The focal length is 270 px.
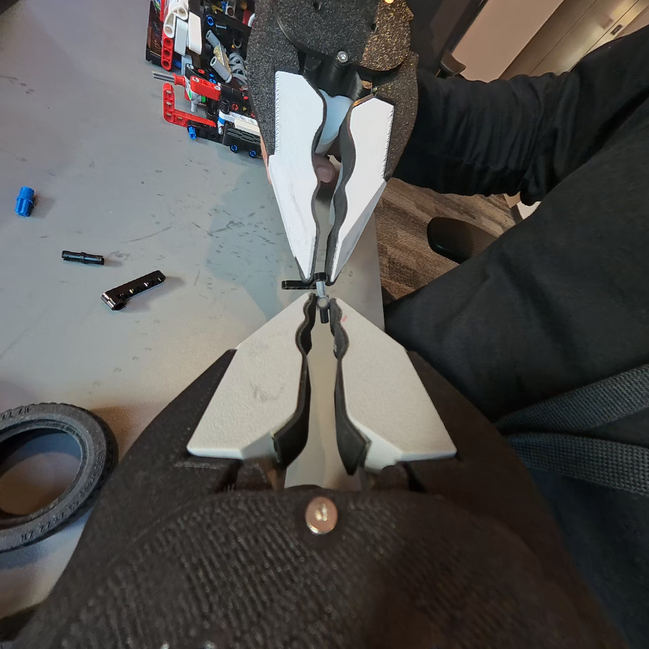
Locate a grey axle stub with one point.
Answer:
(320, 288)

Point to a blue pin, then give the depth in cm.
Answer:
[24, 200], 13.9 cm

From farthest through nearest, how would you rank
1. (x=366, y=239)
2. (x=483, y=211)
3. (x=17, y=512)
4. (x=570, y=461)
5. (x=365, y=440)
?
1. (x=483, y=211)
2. (x=366, y=239)
3. (x=570, y=461)
4. (x=17, y=512)
5. (x=365, y=440)

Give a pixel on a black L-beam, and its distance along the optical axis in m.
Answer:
[133,290], 0.144 m

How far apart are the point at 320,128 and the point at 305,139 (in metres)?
0.011

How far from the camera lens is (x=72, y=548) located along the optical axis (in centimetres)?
9.8

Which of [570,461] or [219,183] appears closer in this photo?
[570,461]

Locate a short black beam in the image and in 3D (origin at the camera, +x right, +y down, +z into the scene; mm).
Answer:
(296, 284), at (-16, -23, 154)

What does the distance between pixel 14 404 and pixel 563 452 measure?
22.9 cm

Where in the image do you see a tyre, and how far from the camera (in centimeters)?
[45, 467], 10.4 centimeters

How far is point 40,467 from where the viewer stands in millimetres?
103

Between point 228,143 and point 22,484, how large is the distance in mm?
247

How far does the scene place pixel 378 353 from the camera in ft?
0.308

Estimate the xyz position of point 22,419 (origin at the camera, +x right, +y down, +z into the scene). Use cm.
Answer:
(-10.2, 3.2, 9.2)

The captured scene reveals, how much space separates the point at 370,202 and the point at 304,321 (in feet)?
0.272

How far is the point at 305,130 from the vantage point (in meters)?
0.138

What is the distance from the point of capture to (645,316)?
12.2cm

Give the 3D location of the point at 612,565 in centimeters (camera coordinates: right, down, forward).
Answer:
(11.1, 9.3, 10.5)

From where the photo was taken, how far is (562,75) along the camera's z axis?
0.865 feet

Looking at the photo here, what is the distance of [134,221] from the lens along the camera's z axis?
0.546 feet

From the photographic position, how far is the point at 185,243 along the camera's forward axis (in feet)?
0.579

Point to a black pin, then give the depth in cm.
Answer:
(82, 257), 13.9 cm

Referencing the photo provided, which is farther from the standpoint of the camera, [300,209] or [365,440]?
[300,209]
